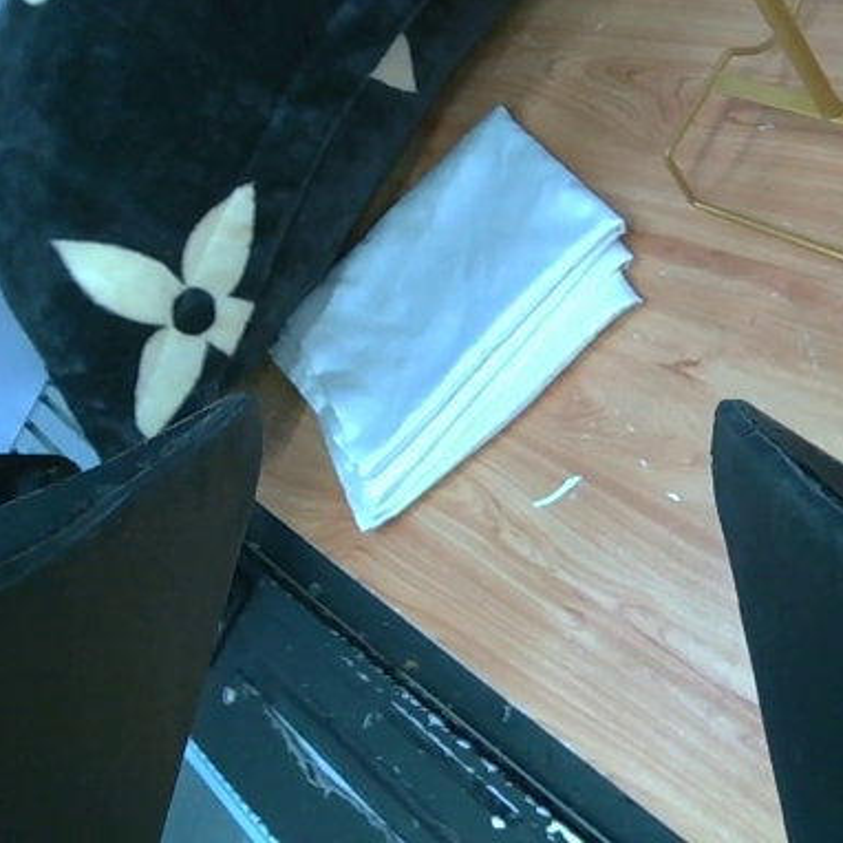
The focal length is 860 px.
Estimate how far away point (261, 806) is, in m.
0.519
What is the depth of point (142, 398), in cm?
52.6
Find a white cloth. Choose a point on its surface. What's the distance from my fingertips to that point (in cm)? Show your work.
Where the fingertips would meet: at (483, 421), depth: about 14.9 cm
White cloth: at (486, 279), depth: about 55.5 cm
Forward = object depth - fingertip depth = 55.5 - 14.9 = 40.6 cm
Right of the fingertips: about -1.6 cm
Down from the fingertips: about -3.8 cm
Distance = sqrt(forward^2 + right^2 + down^2) = sqrt(40.6^2 + (-1.6)^2 + (-3.8)^2) = 40.8 cm
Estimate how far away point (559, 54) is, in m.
0.614
